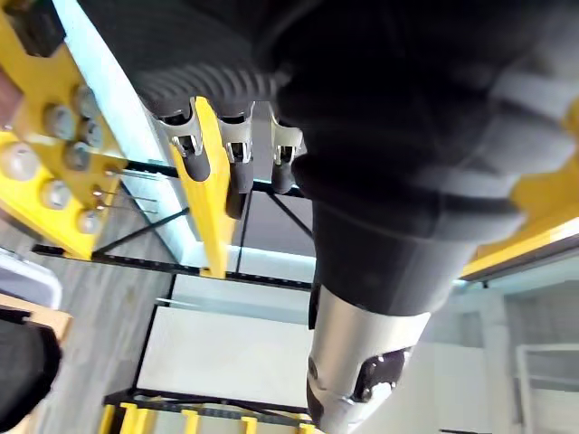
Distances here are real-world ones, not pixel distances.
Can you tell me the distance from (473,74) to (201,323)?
2471 millimetres

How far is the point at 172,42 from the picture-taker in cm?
6.9

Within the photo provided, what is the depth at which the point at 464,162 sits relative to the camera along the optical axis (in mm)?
73

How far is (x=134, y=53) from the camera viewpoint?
0.235 feet

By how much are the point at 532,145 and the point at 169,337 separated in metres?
2.517

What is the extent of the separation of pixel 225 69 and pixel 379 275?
0.082 metres

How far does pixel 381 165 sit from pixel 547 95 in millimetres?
42

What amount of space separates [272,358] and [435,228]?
7.863 ft

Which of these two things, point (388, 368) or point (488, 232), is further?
point (388, 368)

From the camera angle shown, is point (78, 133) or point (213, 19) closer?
point (213, 19)

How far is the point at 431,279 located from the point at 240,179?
0.126 m

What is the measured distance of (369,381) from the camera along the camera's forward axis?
5.12 inches

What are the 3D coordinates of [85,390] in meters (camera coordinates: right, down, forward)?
(-1.048, 0.814, 1.357)

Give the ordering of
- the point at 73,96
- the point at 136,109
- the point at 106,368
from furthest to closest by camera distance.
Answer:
1. the point at 106,368
2. the point at 136,109
3. the point at 73,96

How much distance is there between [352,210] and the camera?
0.280 ft

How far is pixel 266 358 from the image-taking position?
86.92 inches

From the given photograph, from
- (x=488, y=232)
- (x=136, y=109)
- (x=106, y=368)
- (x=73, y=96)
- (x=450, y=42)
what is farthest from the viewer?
(x=106, y=368)

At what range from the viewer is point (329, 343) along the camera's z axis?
129 mm

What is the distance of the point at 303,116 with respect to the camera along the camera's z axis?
82 mm

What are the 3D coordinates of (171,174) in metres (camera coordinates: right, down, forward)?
(-0.455, -0.190, 0.998)

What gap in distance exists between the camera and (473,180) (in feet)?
0.253

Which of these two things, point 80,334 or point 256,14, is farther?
point 80,334

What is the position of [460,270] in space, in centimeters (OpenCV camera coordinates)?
(6.1, 1.6, 10.1)
